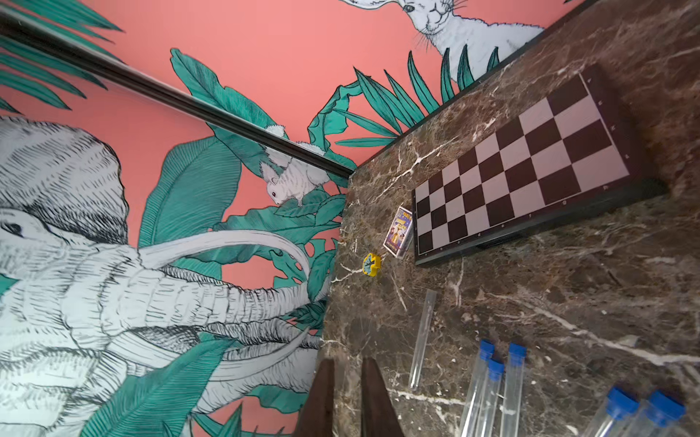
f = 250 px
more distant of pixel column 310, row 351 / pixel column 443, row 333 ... pixel column 310, row 351
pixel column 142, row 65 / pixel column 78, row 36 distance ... 12.3 cm
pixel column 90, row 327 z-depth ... 55.0 cm
